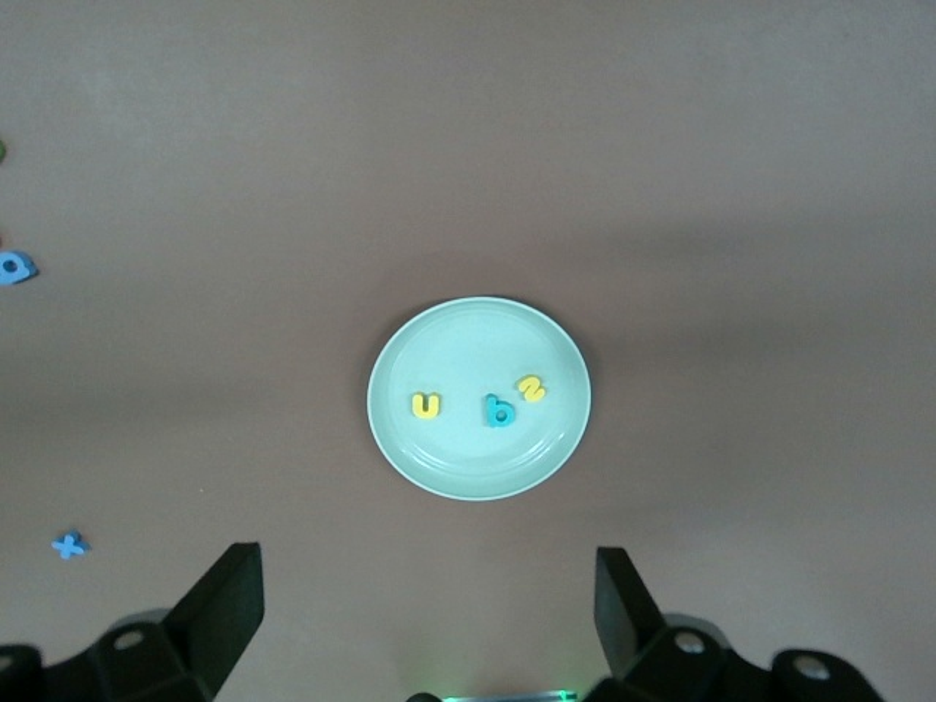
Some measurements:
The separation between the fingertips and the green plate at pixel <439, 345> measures 34.5 cm.
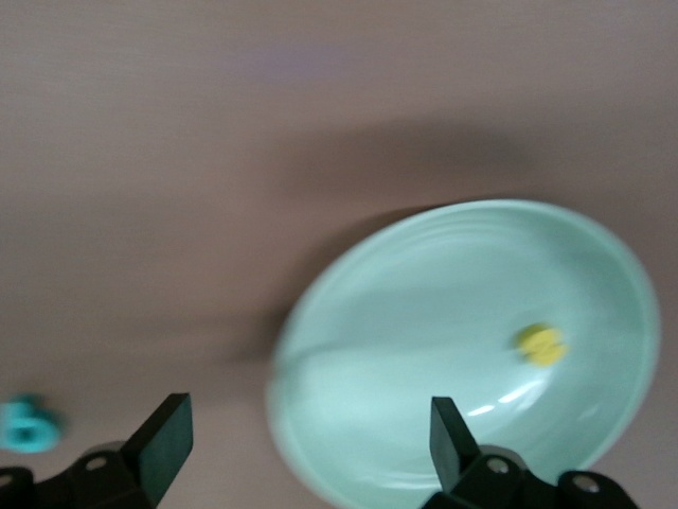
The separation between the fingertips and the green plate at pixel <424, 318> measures 8.1 cm.
